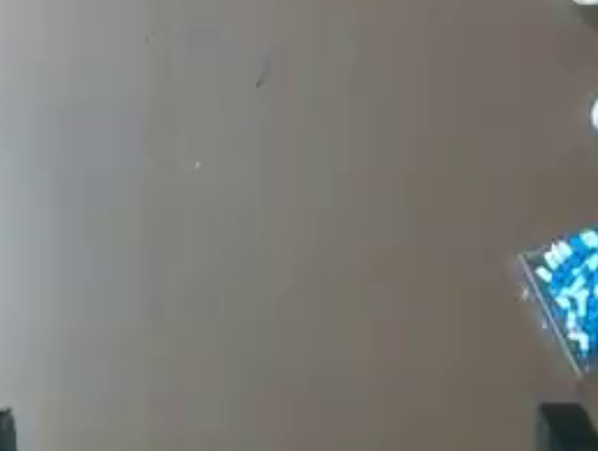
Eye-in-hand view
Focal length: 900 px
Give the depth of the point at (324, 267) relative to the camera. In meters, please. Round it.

~0.65 m

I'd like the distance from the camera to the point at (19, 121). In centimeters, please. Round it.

~63 cm

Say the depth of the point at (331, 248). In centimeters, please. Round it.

~64 cm

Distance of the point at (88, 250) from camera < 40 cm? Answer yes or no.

No

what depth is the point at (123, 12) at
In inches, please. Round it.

~24 in

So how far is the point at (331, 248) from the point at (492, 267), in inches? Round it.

~5 in

